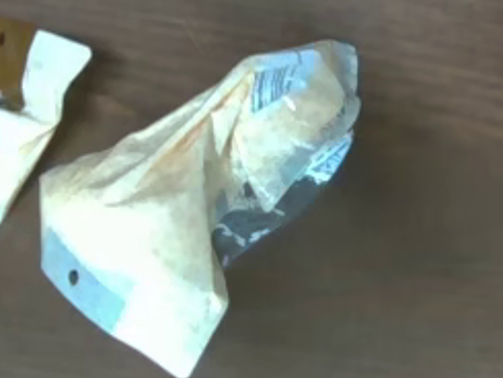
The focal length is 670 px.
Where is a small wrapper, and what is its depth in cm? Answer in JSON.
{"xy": [157, 208], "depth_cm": 31.5}
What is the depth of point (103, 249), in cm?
31.9
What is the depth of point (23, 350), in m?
0.347
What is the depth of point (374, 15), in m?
0.432
